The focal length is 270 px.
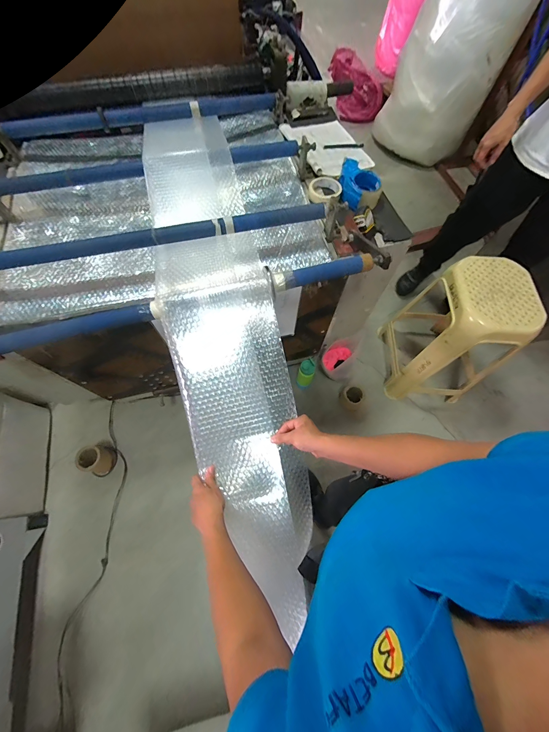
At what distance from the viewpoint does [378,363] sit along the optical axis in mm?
1447

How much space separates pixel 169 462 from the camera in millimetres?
1369

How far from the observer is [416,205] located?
2.15 metres

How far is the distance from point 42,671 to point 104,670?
20.3 centimetres

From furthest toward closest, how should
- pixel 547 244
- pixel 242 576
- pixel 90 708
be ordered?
1. pixel 547 244
2. pixel 90 708
3. pixel 242 576

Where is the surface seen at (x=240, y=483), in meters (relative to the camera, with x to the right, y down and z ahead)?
(-0.072, 0.245, 0.564)

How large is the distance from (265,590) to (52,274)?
34.10 inches

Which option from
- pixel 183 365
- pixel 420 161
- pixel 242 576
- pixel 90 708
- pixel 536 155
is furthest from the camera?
pixel 420 161

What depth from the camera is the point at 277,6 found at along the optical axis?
0.86 meters

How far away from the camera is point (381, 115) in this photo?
2.02 meters

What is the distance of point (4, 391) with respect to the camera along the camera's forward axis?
1121 mm

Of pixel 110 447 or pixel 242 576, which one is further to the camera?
pixel 110 447

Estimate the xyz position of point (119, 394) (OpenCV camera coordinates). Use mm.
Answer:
(-672, 125, 1168)

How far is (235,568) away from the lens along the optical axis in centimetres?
39.4

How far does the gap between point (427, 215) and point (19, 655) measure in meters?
3.29

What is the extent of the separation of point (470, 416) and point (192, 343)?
1.39 metres

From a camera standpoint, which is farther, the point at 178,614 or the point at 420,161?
the point at 420,161

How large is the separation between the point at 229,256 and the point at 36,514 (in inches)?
51.72

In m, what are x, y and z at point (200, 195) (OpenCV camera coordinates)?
(-0.192, -0.443, 0.701)

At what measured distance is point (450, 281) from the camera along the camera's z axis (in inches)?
38.40

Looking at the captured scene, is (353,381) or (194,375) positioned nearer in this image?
(194,375)

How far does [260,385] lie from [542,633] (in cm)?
47.4

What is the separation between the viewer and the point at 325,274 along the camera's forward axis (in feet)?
1.88
